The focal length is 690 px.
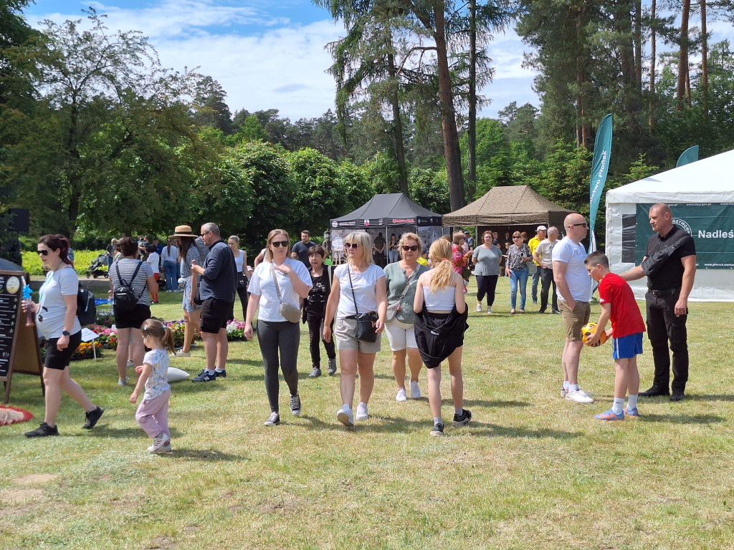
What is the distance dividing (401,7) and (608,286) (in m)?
24.2

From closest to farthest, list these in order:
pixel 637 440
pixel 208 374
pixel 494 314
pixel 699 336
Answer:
pixel 637 440 < pixel 208 374 < pixel 699 336 < pixel 494 314

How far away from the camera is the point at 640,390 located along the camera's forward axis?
732 centimetres

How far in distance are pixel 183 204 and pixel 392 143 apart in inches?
491

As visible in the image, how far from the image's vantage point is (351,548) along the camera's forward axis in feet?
12.0

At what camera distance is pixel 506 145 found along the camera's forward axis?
7850 centimetres

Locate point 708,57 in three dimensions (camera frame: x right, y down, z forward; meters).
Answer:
(21.53, -13.71, 43.78)

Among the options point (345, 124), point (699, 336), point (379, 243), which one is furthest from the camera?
point (345, 124)

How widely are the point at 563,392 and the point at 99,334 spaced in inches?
280

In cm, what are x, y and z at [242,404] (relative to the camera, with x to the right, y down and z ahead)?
(-126, 131, 702)

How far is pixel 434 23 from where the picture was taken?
28031 millimetres

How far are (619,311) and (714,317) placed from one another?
7.88 m

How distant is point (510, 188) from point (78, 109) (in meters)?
15.8

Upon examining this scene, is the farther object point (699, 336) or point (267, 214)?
point (267, 214)

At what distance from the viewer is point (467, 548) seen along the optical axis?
3.63 metres

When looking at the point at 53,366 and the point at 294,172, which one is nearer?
the point at 53,366

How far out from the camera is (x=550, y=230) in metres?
12.5

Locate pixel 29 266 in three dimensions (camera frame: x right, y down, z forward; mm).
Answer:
(-14771, -360, 30359)

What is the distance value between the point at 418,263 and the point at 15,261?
1275 centimetres

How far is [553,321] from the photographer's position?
502 inches

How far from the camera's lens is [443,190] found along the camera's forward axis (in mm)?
45031

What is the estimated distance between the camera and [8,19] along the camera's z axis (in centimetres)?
2341

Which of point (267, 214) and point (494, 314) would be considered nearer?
point (494, 314)
